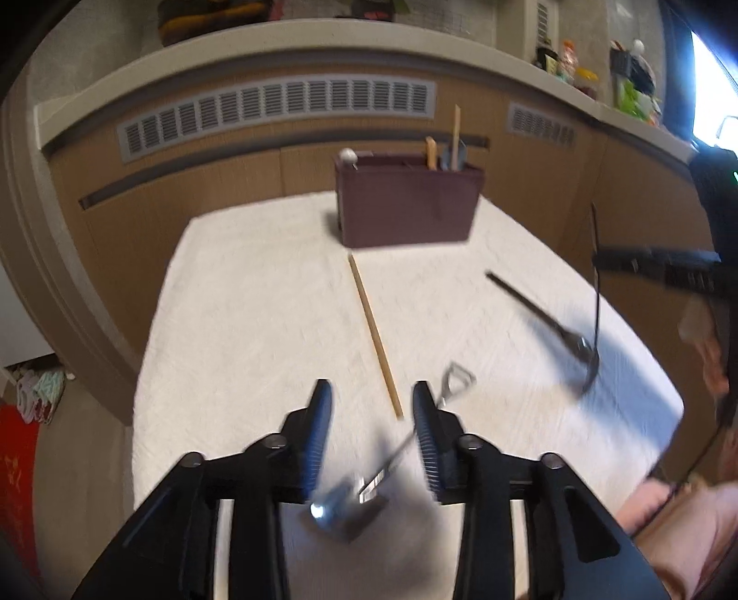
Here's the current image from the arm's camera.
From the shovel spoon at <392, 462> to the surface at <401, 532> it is 49 mm.
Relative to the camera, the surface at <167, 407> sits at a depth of 179 mm.
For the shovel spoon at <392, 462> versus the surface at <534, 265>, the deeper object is the surface at <534, 265>.
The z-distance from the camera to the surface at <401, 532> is 132 mm.
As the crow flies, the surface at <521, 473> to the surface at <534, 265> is 353 mm.
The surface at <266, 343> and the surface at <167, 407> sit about 106 mm from each other.
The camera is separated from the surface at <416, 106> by 428 mm.
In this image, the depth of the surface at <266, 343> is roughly 235 mm.
